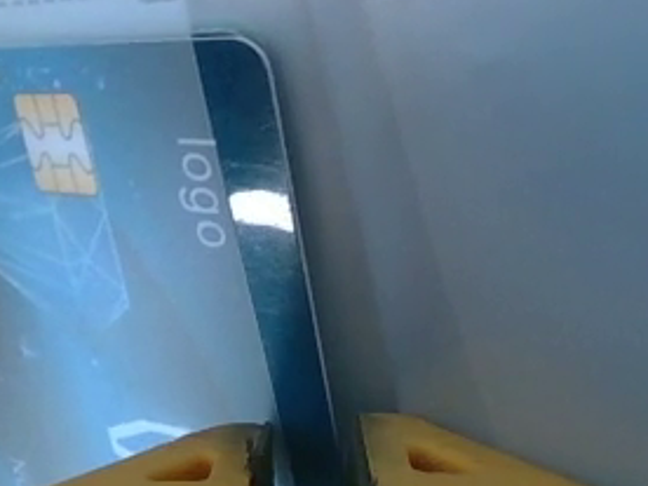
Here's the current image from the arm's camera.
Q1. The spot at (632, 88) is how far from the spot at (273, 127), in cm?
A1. 3.2 cm

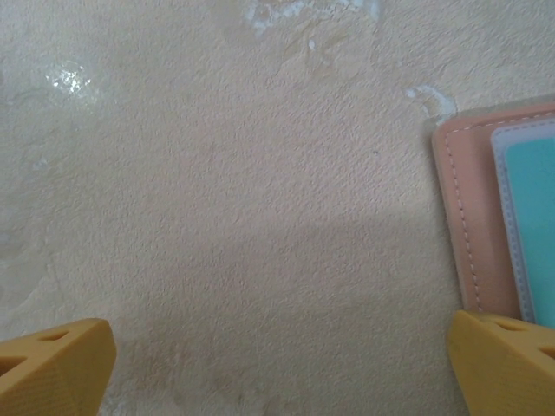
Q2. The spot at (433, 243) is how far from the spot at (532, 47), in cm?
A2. 6.4 cm

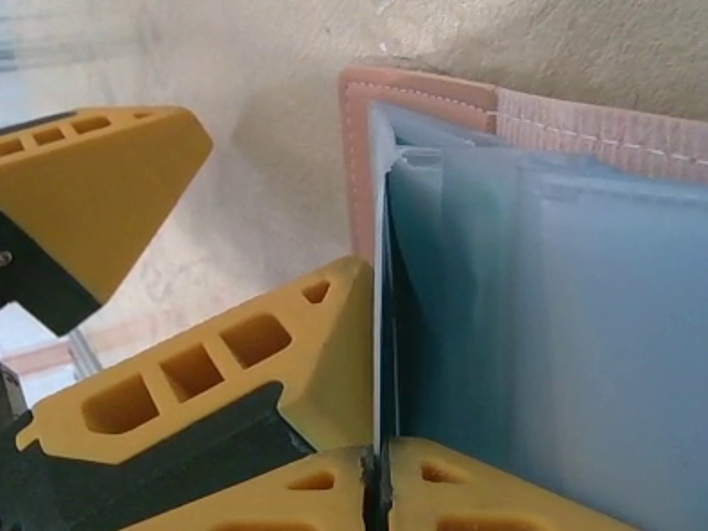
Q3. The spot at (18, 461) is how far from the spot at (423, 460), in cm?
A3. 6.0 cm

